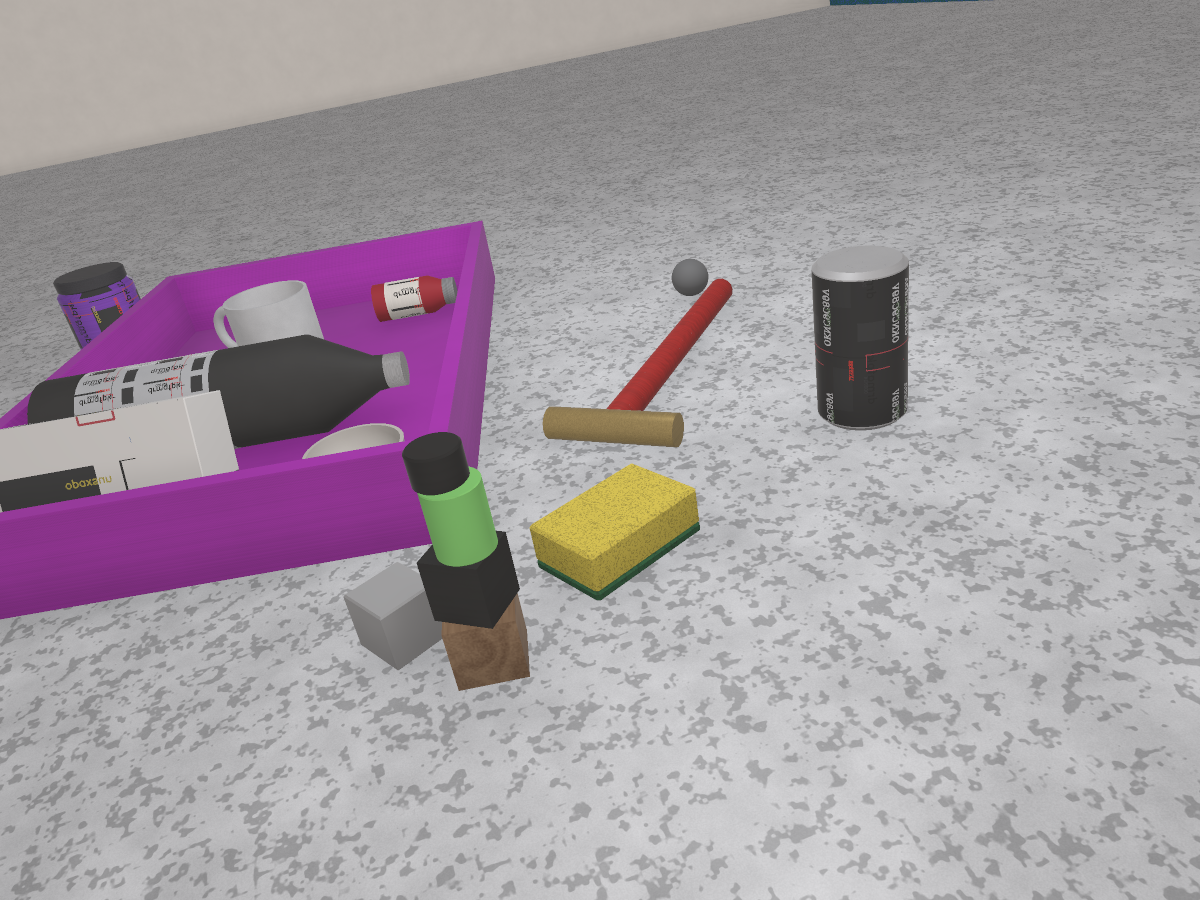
Measured in 3D, the distance from the sponge near (x=615, y=530) to the cube near (x=394, y=615) is 13.8 centimetres.
The cube near (x=394, y=615) lies at roughly 49.5 centimetres from the camera.
The depth of the hammer near (x=642, y=389) minus the depth of the sponge near (x=615, y=530) comes out to 19.4 centimetres.
Comparing the block near (x=470, y=587) with the surface at (x=940, y=166), the nearer to the camera is the block near (x=470, y=587).
Between the surface at (x=594, y=666) and the surface at (x=203, y=292), the nearer to the camera turns out to be the surface at (x=594, y=666).
The z-distance from the camera to the surface at (x=485, y=673) is 48.1 centimetres.
The difference in camera distance, the surface at (x=110, y=290) minus the surface at (x=663, y=477), is 47.9 centimetres.
